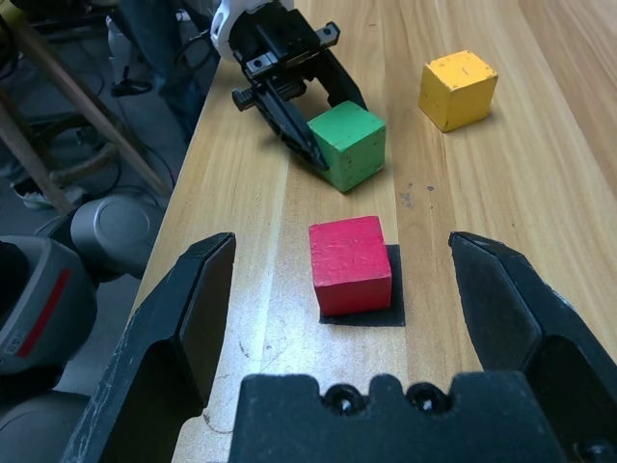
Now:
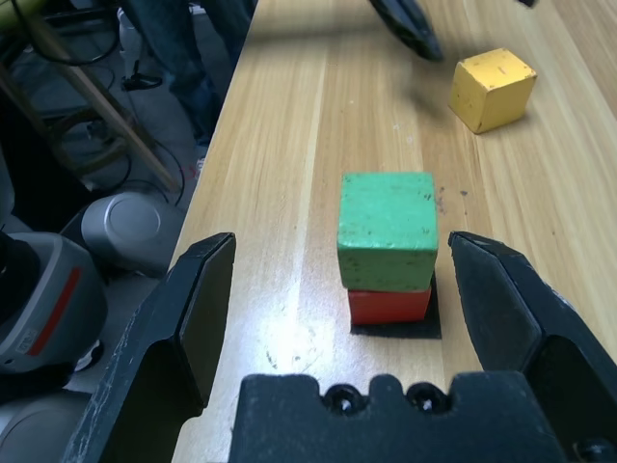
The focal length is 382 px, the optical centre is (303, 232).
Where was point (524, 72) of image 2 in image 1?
[486, 73]
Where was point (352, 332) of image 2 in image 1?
[321, 321]
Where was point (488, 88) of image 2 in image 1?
[451, 88]
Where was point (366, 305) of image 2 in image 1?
[331, 294]
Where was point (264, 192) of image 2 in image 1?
[240, 191]
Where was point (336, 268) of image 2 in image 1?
[308, 262]
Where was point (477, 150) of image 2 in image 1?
[444, 148]
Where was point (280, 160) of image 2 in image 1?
[256, 160]
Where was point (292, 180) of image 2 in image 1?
[268, 179]
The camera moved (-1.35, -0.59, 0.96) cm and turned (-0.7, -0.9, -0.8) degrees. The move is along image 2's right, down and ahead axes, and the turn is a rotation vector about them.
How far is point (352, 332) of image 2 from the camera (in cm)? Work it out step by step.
In image 1: (321, 321)
Lens distortion: small
Corrected for the turn = (321, 321) rotated by (0.7, 0.9, 0.8) degrees = (326, 316)
Disparity in x = 326 - 352 = -26 px
Pixels from centre = 326 - 303 = 23 px
Depth = (focal length · move right - pixels from centre · move ahead) / disparity = (382 · (-1.35) - 23 · 0.96) / (-26) = (-515.7 - 22.08) / (-26) = -537.78 / (-26) = 20.7 cm
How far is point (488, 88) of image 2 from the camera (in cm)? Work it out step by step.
In image 1: (451, 88)
Lens distortion: small
Corrected for the turn = (451, 88) rotated by (0.7, 0.9, 0.8) degrees = (461, 84)
Disparity in x = 461 - 488 = -27 px
Pixels from centre = 461 - 303 = 158 px
Depth = (focal length · move right - pixels from centre · move ahead) / disparity = (382 · (-1.35) - 158 · 0.96) / (-27) = (-515.7 - 151.68) / (-27) = -667.38 / (-27) = 24.7 cm
